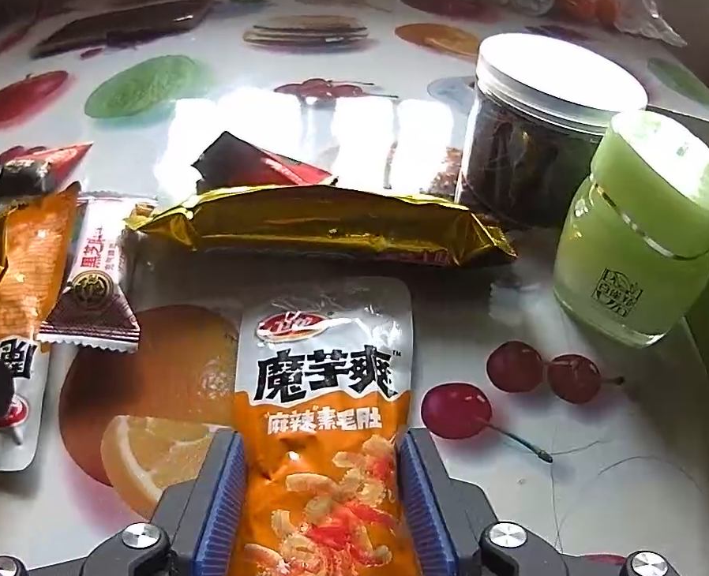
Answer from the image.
Question: whats closer to the camera the white lid near 562,72 or the orange konjac pouch near 327,452
1: the orange konjac pouch 2: the white lid
Answer: 1

Question: Let me know the depth of the gold packet near 320,227.
1: 33.9 cm 2: 15.7 cm
Answer: 2

Question: Please report how much more distance separates the camera from the spot at 79,82 than from the white-and-brown bar near 99,286.
1: 24.2 cm 2: 14.8 cm
Answer: 2

Question: Determine whether the spot at 43,338 is positioned at a distance of less than 30 cm from the camera.
1: Yes 2: No
Answer: 1

Question: Does the gap between the lens and the spot at 577,499 exceed 7 cm?
1: No 2: Yes
Answer: 2

Question: How far do you reckon the spot at 43,338 is from the spot at 175,400?
1: 4.8 cm 2: 9.4 cm 3: 18.7 cm
Answer: 1

Question: Please compute the straight-line distance between the green jar near 647,231 and the orange konjac pouch near 327,452.
1: 3.8 cm 2: 10.8 cm 3: 6.4 cm 4: 18.1 cm
Answer: 2

